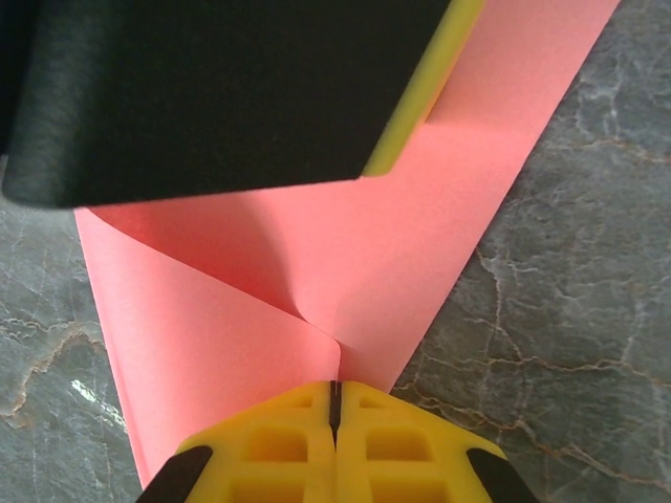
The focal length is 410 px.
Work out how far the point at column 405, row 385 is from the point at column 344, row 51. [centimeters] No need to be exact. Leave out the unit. 7
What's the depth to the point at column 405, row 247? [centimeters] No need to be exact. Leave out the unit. 9
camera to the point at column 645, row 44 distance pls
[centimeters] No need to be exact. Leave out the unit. 7
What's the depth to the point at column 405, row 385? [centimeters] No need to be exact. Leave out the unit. 9
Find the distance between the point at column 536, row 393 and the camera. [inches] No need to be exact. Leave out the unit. 3
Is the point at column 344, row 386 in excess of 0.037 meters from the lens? Yes.
